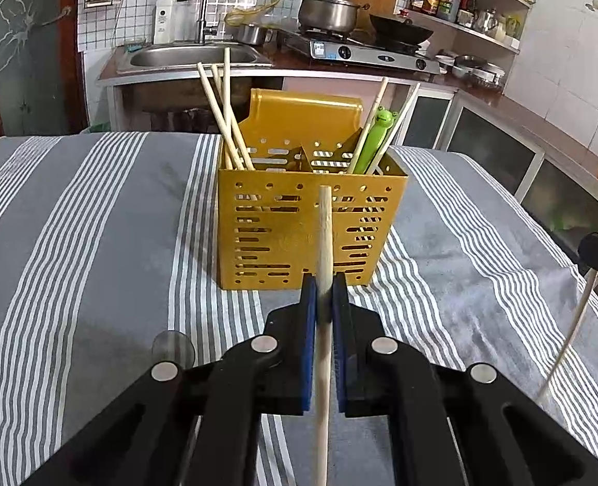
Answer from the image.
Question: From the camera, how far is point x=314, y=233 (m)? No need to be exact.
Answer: 0.27

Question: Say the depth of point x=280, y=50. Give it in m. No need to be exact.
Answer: 1.12

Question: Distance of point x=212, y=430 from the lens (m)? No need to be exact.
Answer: 0.05

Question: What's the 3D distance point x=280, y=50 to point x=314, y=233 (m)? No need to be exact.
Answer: 1.14

